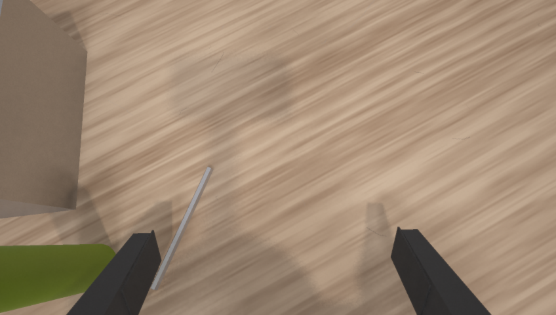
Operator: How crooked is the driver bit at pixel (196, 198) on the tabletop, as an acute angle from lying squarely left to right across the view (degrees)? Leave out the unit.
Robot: 68
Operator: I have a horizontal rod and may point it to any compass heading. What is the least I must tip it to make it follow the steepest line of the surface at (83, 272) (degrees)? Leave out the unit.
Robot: 90
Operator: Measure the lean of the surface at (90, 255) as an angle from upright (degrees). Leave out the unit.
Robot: 0
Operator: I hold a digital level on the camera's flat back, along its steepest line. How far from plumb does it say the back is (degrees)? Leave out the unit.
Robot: 74
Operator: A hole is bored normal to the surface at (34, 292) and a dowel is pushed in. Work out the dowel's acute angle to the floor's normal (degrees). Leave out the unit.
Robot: 90
